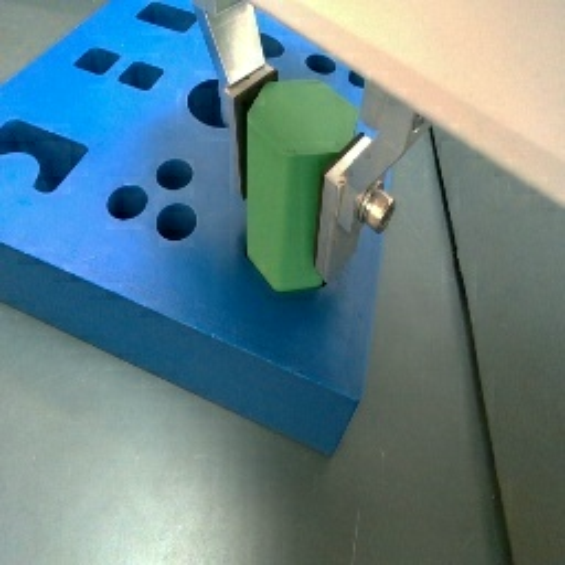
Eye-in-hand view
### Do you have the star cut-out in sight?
nope

